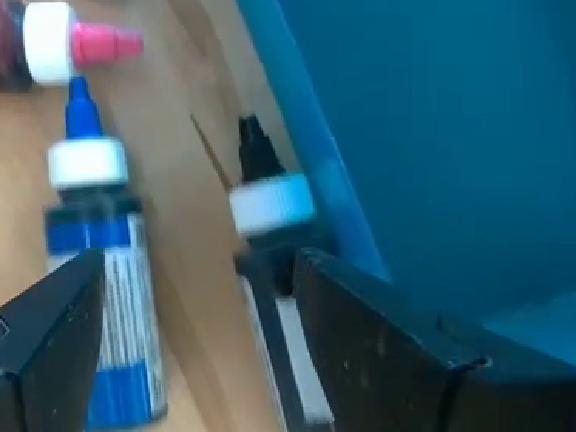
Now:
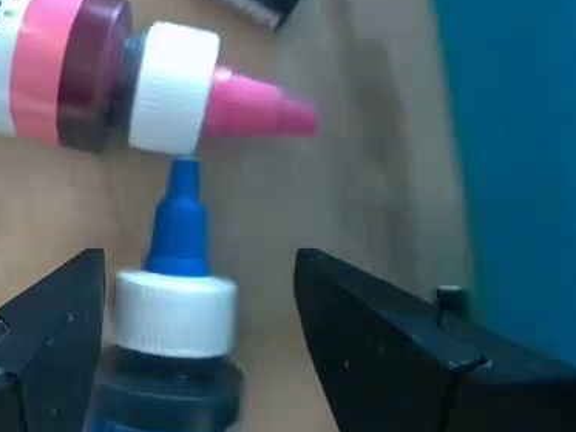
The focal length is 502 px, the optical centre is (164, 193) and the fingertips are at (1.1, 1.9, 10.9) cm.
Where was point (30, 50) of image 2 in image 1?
out of view
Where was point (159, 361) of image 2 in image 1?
[84, 191]
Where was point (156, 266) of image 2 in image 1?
[70, 139]
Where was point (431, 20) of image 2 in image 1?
out of view
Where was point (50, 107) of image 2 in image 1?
out of view
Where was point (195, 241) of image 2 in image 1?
[92, 122]
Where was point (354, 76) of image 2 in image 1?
[176, 7]
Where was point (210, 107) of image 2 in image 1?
[72, 47]
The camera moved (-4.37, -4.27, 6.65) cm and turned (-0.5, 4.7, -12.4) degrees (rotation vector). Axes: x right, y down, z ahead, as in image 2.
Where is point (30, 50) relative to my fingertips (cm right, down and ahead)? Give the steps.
In image 1: out of view, so can't triangulate
Depth ≈ 9.8 cm
Right of the camera = (x - centre x) × depth / focal length = (30 - 164) × 9.8 / 502 = -2.6 cm
Down from the camera = (y - centre y) × depth / focal length = (50 - 193) × 9.8 / 502 = -2.8 cm
From the fingertips = (right, down, depth) - fingertips = (-2.6, -2.8, 9.8) - (1.1, 1.9, 10.9) = (-3.7, -4.7, -1.1) cm
Between the fingers? no
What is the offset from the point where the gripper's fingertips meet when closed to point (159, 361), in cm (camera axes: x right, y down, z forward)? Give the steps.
In image 1: (84, 191)
Lens distortion: small
With the camera's turn undone = (84, 191) rotated by (0.5, -4.7, 12.4) degrees = (44, 165)
Disparity in y = 165 - 361 = -196 px
Pixels from centre = 165 - 193 = -28 px
Depth = (focal length × move down - pixels from centre × move ahead) / disparity = (502 × (-4.27) - (-28) × 6.65) / (-196) = (-2143.54 - (-186.2)) / (-196) = -1957.34 / (-196) = 10.0 cm
Right of the camera = (x - centre x) × depth / focal length = (159 - 164) × 10.0 / 502 = -0.1 cm
Down from the camera = (y - centre y) × depth / focal length = (361 - 193) × 10.0 / 502 = 3.3 cm
From the fingertips = (right, down, depth) - fingertips = (-0.1, 3.3, 10.0) - (1.1, 1.9, 10.9) = (-1.2, 1.4, -0.9) cm
Between the fingers? maybe
